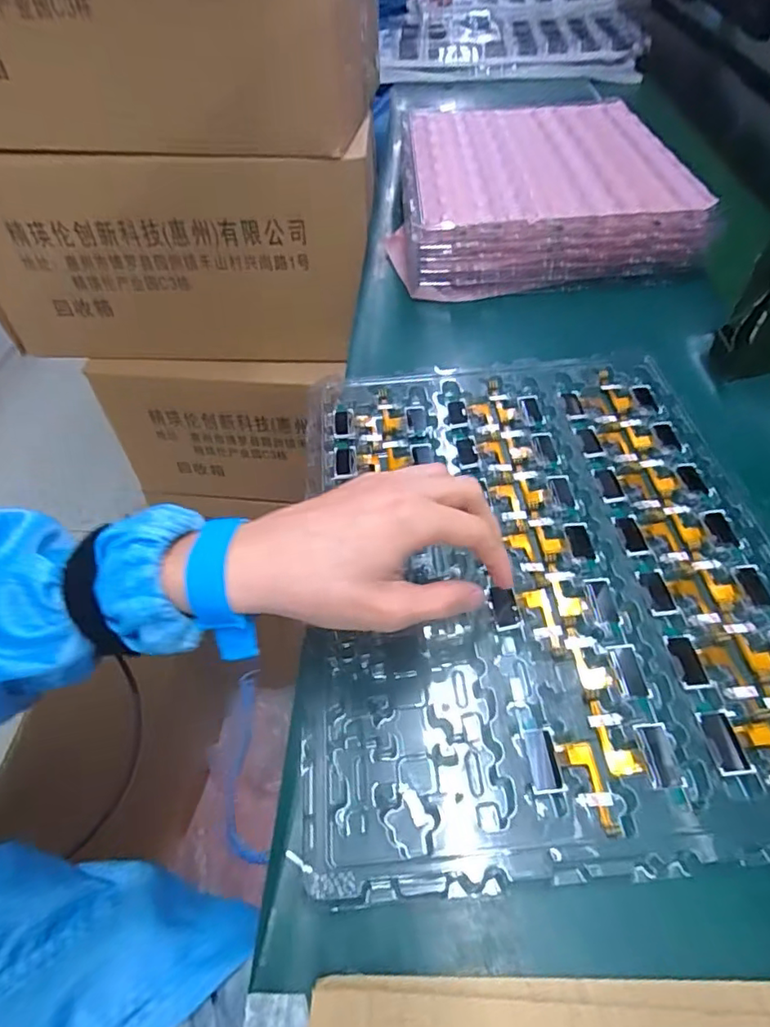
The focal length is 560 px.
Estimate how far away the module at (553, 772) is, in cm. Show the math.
Opposite edges: (528, 732), (620, 834)
Real span ≈ 6.9 cm
Apparent span = √((620 − 528)² + (834 − 732)²) = 137 px
Distance from the camera = focal length × real span ÷ apparent span = 560 × 6.9 ÷ 137 = 28.2 cm
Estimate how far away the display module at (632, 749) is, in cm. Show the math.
Opposite edges: (587, 699), (675, 784)
Real span ≈ 6.4 cm
Apparent span = √((675 − 587)² + (784 − 699)²) = 122 px
Distance from the camera = focal length × real span ÷ apparent span = 560 × 6.4 ÷ 122 = 29.4 cm
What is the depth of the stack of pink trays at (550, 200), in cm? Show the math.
Opposite edges: (384, 241), (713, 226)
Real span ≈ 38.1 cm
Apparent span = √((713 − 384)² + (241 − 226)²) = 329 px
Distance from the camera = focal length × real span ÷ apparent span = 560 × 38.1 ÷ 329 = 64.9 cm
